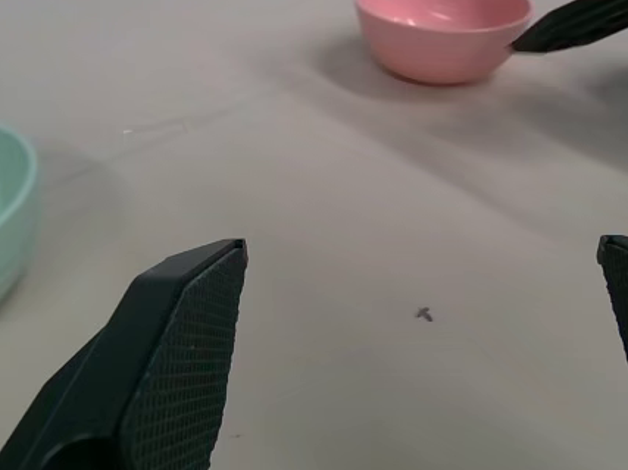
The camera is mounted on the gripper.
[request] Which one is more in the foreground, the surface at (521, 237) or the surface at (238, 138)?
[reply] the surface at (521, 237)
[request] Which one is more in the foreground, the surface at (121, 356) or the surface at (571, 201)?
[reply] the surface at (121, 356)
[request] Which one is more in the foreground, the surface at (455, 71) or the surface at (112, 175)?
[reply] the surface at (112, 175)
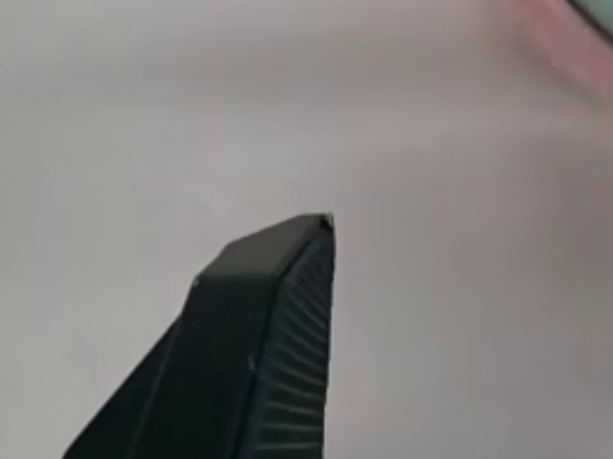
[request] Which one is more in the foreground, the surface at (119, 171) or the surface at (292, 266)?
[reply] the surface at (292, 266)
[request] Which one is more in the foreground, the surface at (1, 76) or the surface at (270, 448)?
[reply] the surface at (270, 448)
